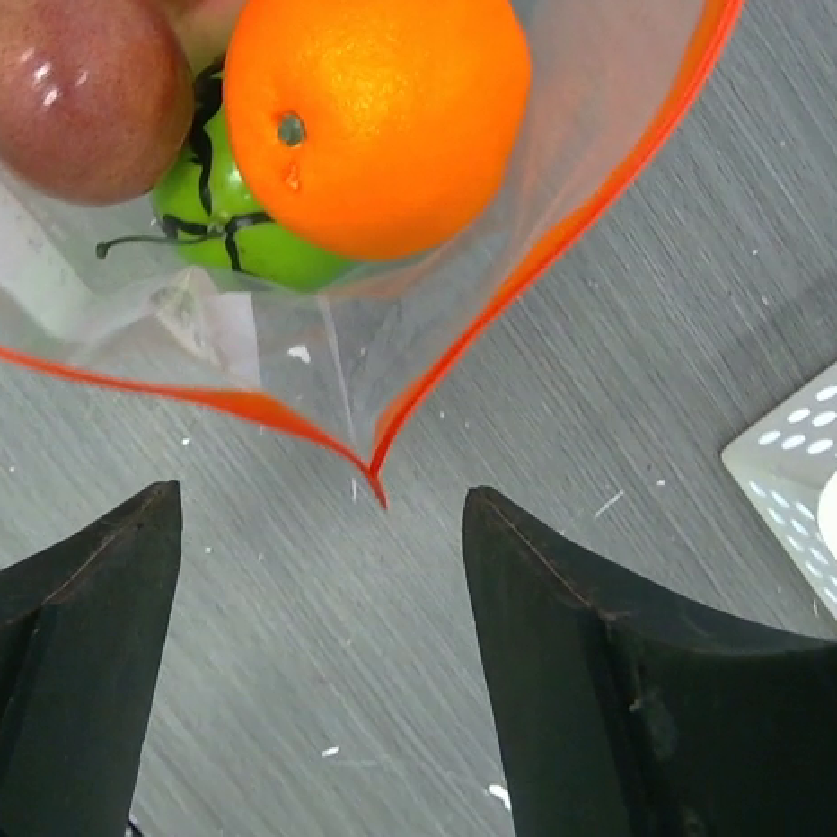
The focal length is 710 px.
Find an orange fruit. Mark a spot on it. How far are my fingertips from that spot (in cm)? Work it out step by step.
Where the fingertips would meet: pixel (319, 498), depth ~ 14.9 cm
Orange fruit: pixel (378, 90), depth ~ 15.2 cm
Forward = object depth - fingertip depth = 15.2 - 14.9 = 0.3 cm
Right of the fingertips ~ 1.3 cm
Down from the fingertips ~ -8.8 cm
Straight-line distance = sqrt(forward**2 + right**2 + down**2) = sqrt(0.3**2 + 1.3**2 + (-8.8)**2) = 8.9 cm
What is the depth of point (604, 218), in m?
0.300
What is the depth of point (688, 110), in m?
0.296
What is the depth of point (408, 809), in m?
0.330
